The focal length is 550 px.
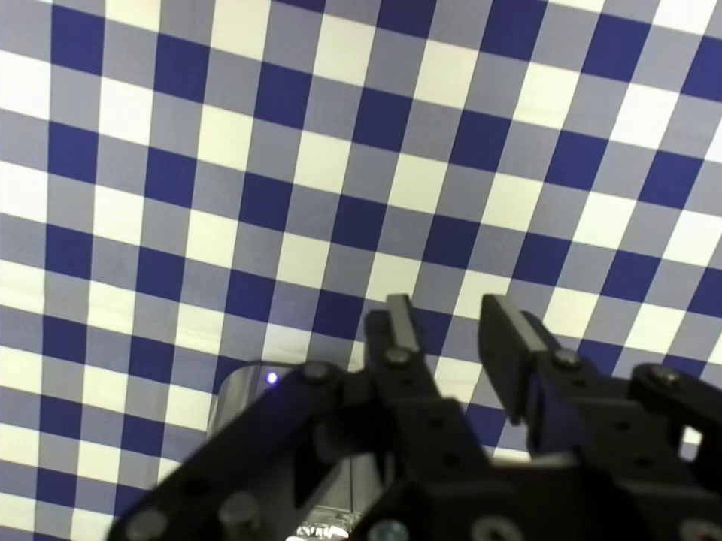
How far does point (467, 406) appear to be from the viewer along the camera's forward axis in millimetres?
533

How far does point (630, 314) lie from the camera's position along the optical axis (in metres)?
0.501

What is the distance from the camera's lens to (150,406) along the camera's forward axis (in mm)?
528

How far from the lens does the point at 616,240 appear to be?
1.563 feet

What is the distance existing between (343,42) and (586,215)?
24.3 centimetres

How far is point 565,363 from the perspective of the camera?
130mm

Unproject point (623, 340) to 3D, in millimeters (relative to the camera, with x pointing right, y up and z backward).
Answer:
(239, -64, -510)

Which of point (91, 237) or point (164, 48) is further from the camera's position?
point (91, 237)

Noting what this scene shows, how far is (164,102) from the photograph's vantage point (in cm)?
42.9

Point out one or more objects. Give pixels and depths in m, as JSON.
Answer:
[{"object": "checked tablecloth", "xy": [128, 195], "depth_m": 0.455}]

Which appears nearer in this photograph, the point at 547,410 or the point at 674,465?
the point at 674,465

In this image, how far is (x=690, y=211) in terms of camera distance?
1.538 ft

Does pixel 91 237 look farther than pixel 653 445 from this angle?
Yes

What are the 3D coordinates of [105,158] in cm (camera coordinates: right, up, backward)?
(-20.8, 9.2, -44.3)

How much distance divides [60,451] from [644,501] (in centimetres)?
59.8

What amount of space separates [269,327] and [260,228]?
9.4 centimetres

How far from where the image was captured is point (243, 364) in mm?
513

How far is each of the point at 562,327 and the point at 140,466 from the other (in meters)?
0.434
